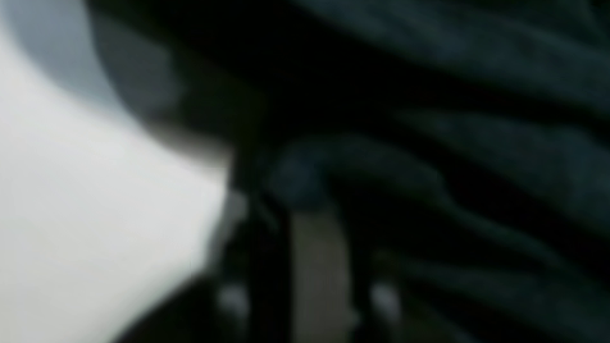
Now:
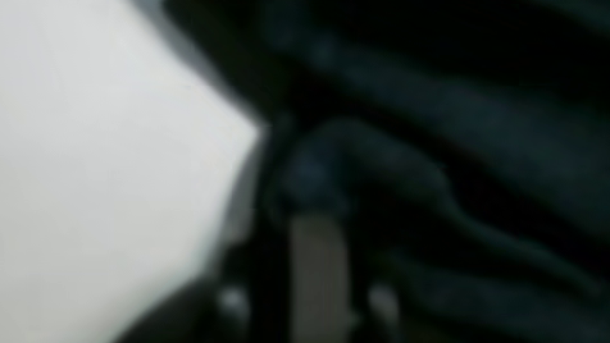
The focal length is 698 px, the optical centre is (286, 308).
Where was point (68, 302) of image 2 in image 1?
out of view
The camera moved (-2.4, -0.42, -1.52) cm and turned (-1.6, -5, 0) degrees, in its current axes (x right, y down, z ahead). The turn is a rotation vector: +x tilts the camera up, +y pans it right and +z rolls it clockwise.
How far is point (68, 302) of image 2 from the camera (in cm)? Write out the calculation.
In image 1: out of view, so can't triangulate
Depth by eye ≈ 12.4 cm
